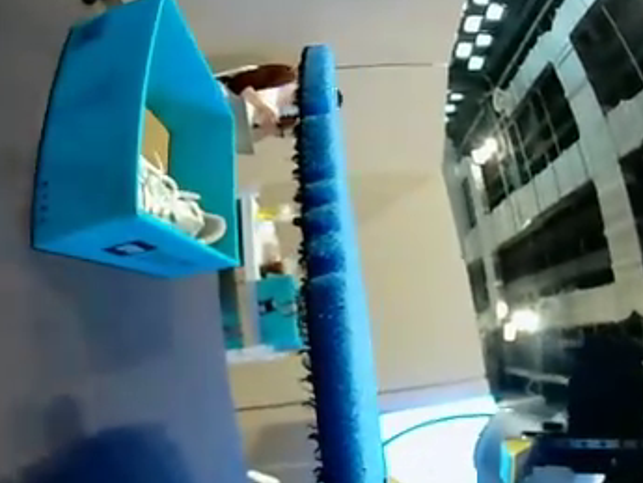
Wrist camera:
Query: what depth is the spot at pixel (x=196, y=396) at
A: 0.71 m
B: 1.14 m
C: 1.82 m
Result: A
Query: What's the distance from my viewpoint to the spot at pixel (x=416, y=455)?
A: 0.95 m
B: 1.70 m
Result: B
Query: Work out whether the spot at pixel (x=599, y=129) or the spot at pixel (x=466, y=394) is the more distant one.
A: the spot at pixel (x=466, y=394)
B: the spot at pixel (x=599, y=129)
Result: B
Query: i need the depth for the spot at pixel (x=487, y=398)
A: 4.31 m
B: 2.01 m
Result: B
Query: Please compare the spot at pixel (x=571, y=88) and the spot at pixel (x=256, y=150) and say which is nearer to the camera.
A: the spot at pixel (x=571, y=88)
B: the spot at pixel (x=256, y=150)
Result: B
